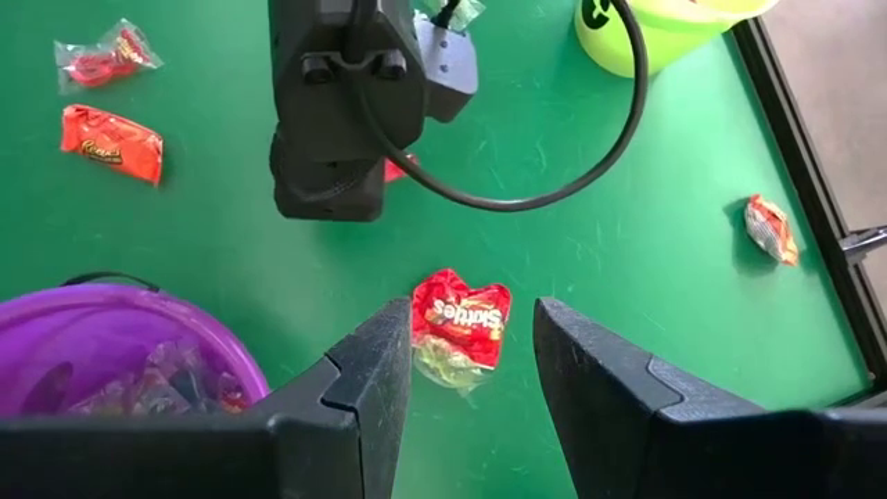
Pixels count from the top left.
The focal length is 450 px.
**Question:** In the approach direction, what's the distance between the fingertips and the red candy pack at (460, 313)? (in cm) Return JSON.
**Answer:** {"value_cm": 22}

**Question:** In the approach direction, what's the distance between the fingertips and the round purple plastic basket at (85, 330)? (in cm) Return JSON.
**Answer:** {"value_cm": 12}

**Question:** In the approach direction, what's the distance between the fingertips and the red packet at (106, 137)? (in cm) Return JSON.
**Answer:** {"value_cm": 24}

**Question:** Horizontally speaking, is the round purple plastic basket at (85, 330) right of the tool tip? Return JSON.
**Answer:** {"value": false}

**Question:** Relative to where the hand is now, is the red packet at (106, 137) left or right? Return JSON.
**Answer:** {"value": "left"}

